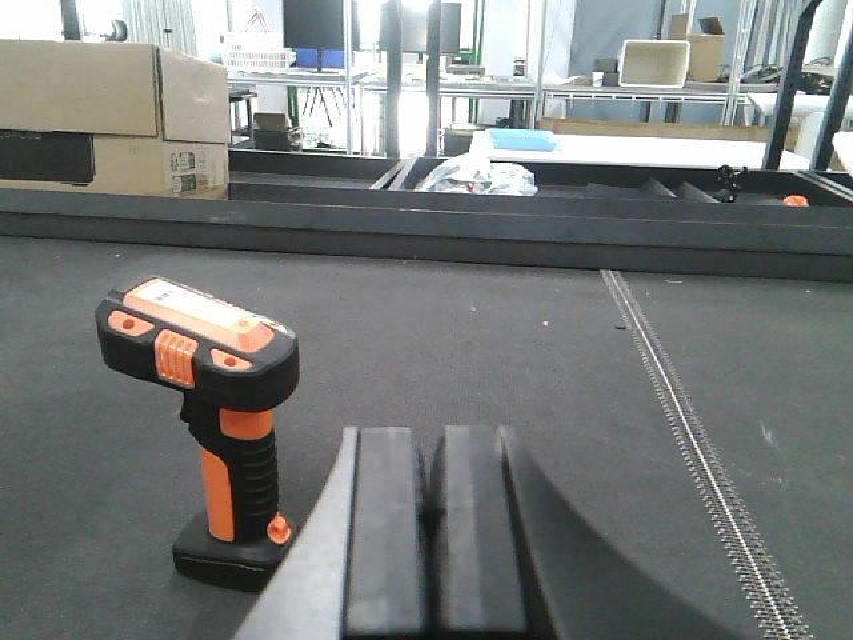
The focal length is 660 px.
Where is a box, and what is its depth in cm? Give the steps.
Pixel: (99, 116)
Opposite edges: (111, 192), (116, 42)
Span in pixels = sqrt((116 - 111)^2 + (192 - 42)^2) = 150 px
Actual span: about 21.3 cm
Distance from the camera = focal length * actual span / span in pixels = 660 * 21.3 / 150 = 93.7 cm
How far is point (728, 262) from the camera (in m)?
0.933
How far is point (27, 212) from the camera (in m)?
1.011
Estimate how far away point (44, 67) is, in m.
0.957
